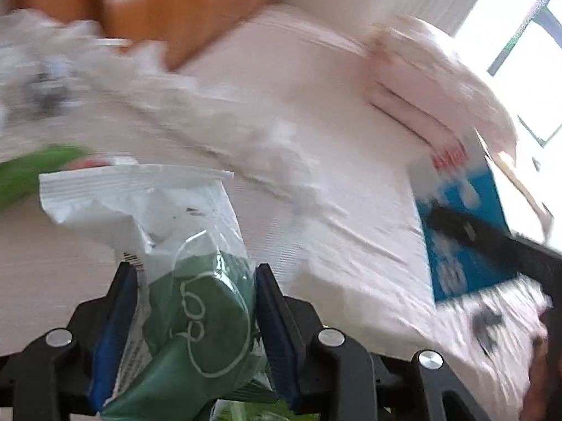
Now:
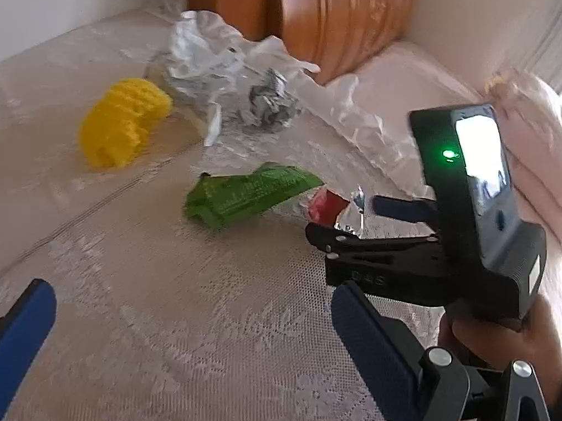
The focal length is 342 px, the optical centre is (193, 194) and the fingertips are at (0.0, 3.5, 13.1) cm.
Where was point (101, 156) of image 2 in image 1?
out of view
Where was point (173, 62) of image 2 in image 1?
out of view
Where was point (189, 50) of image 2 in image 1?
out of view
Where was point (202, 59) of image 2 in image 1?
out of view
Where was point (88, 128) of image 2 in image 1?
out of view
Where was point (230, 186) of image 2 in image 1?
out of view
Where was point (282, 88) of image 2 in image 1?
[65, 70]
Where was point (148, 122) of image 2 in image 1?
out of view
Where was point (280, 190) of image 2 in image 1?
[40, 167]
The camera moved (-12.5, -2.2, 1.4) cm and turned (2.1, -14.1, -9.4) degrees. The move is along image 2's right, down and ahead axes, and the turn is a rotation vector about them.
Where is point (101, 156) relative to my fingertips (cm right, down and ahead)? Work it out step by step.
Same point in image 1: out of view, so can't triangulate
Depth by eye ~ 27.3 cm
Right of the camera ~ -7.5 cm
Down from the camera ~ -3.2 cm
From the fingertips = (right, down, depth) - fingertips = (-7.5, -3.2, 27.3) - (0.0, 3.5, 13.1) = (-7.5, -6.7, 14.2) cm
Between the fingers? no
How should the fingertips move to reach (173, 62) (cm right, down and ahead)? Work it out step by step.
Same point in image 1: out of view, so can't triangulate
Depth by eye ~ 28.9 cm
Right of the camera ~ -1.8 cm
Down from the camera ~ -11.8 cm
From the fingertips = (right, down, depth) - fingertips = (-1.8, -11.8, 28.9) - (0.0, 3.5, 13.1) = (-1.8, -15.3, 15.8) cm
Between the fingers? no
